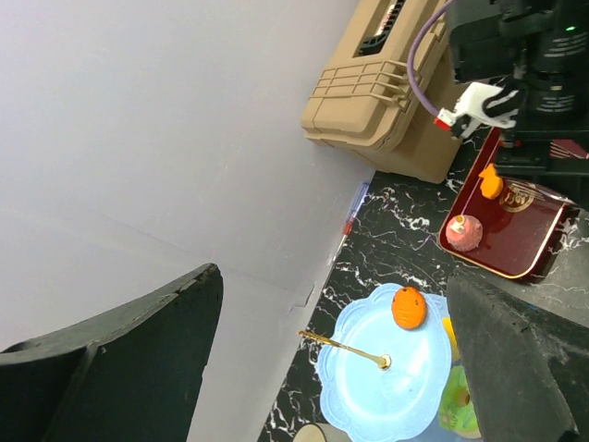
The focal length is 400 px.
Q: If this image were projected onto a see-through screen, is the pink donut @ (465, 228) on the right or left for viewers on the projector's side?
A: right
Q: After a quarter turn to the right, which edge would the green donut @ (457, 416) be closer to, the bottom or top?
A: bottom
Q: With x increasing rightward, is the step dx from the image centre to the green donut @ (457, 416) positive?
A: yes
